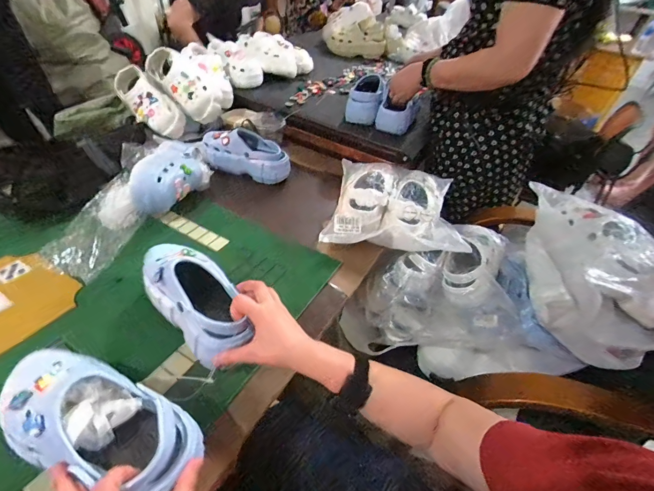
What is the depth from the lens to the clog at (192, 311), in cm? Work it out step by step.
Edge pixels: (154, 245), (237, 347)
Actual span across the line of sight ≈ 20.5 cm
Span in the image = √((237 − 154)² + (347 − 245)²) = 132 px
Focal length ≈ 330 px
Depth = focal length × actual span / span in the image = 330 × 20.5 / 132 = 51.2 cm
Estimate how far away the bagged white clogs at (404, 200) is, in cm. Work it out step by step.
Edge pixels: (319, 233), (471, 249)
Actual span across the line of sight ≈ 37.8 cm
Span in the image = √((471 − 319)² + (249 − 233)²) = 153 px
Depth = focal length × actual span / span in the image = 330 × 37.8 / 153 = 81.5 cm
